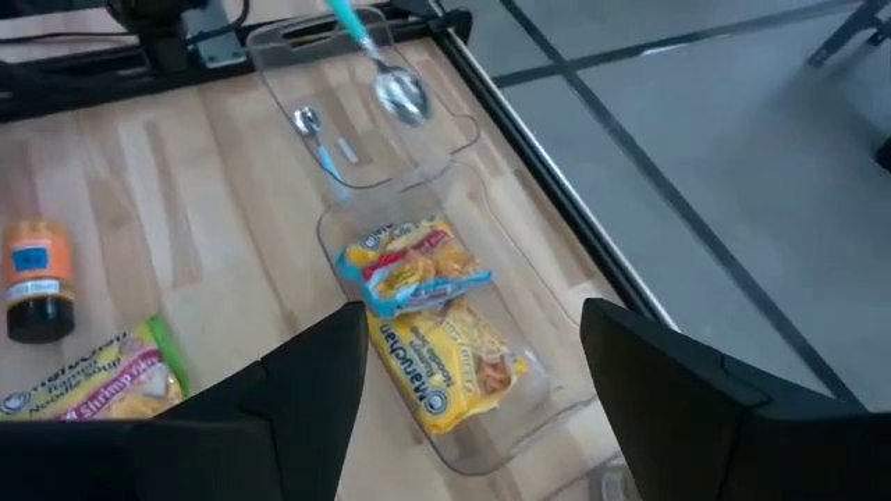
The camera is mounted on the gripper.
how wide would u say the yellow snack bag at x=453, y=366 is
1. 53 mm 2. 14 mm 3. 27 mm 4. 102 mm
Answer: 4
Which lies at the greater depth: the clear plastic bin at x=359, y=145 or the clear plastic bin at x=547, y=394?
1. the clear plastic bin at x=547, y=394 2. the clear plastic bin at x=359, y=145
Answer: 2
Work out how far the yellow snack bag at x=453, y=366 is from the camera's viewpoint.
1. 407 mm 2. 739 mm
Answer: 1
